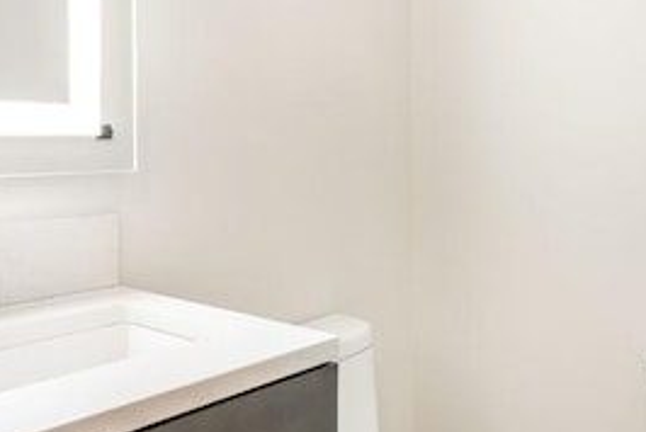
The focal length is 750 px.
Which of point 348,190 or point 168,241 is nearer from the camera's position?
point 168,241

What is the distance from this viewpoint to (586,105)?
175cm

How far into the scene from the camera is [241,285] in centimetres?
173

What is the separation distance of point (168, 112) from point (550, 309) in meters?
1.05

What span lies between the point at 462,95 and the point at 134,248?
964 mm

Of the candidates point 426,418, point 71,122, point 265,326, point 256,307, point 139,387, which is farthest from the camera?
point 426,418

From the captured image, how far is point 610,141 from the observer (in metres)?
1.71

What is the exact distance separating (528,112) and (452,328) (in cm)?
65

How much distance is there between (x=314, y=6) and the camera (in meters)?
1.83

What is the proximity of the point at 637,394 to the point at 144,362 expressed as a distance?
47.7 inches

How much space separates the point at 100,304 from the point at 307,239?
60cm

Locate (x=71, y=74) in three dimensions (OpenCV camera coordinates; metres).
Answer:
(-0.47, -0.28, 1.48)

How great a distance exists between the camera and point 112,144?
1487 millimetres

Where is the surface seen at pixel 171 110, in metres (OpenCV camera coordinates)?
(-0.30, -0.22, 1.58)

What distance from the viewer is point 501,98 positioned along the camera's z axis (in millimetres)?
1914

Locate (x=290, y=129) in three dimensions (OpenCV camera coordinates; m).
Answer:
(-0.07, -0.21, 1.80)

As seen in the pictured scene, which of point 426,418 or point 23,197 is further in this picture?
point 426,418

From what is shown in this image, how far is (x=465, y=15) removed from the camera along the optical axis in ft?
6.49

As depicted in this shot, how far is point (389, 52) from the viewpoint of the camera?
205cm

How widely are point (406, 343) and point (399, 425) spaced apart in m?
0.23

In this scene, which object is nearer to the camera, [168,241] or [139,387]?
[139,387]

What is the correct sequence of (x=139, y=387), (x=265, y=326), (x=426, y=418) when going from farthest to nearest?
(x=426, y=418) > (x=265, y=326) > (x=139, y=387)

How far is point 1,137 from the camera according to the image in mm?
1374
